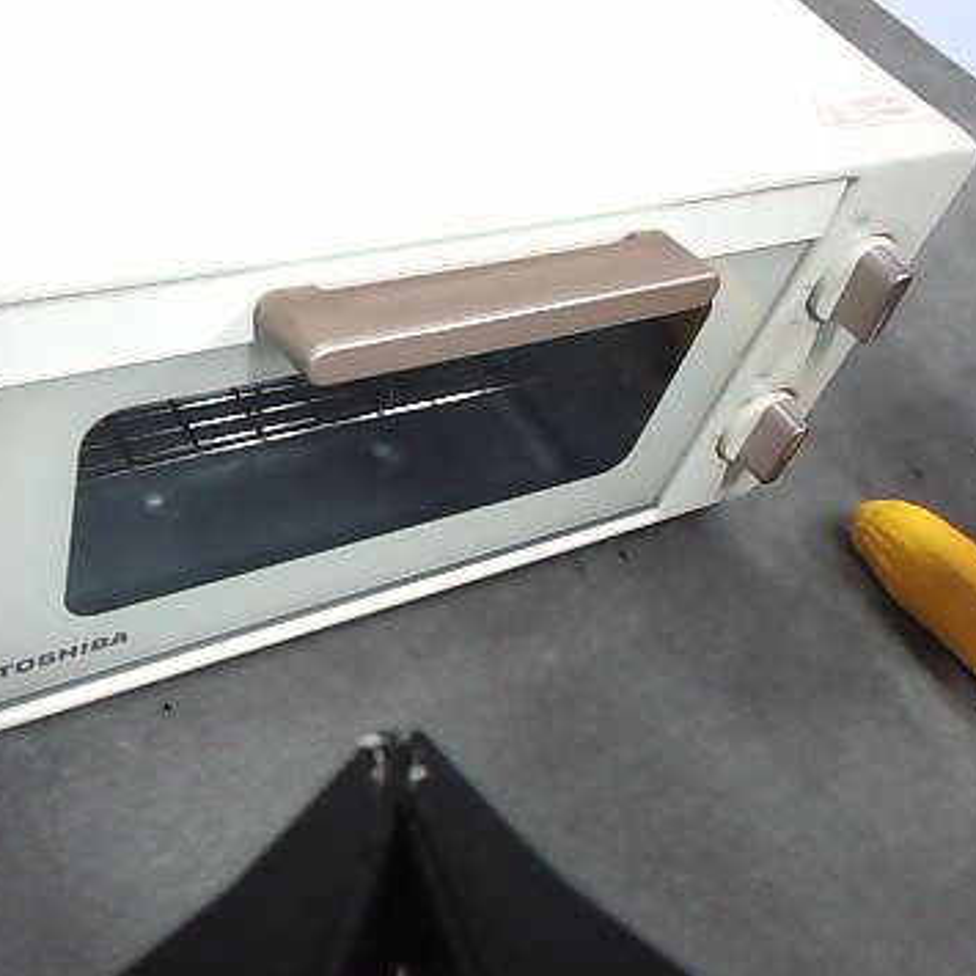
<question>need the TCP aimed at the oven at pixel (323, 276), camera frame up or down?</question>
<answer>up</answer>
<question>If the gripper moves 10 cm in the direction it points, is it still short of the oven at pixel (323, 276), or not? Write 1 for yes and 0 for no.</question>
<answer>1</answer>
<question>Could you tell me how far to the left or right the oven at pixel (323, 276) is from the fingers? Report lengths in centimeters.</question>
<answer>left 1.9 cm</answer>
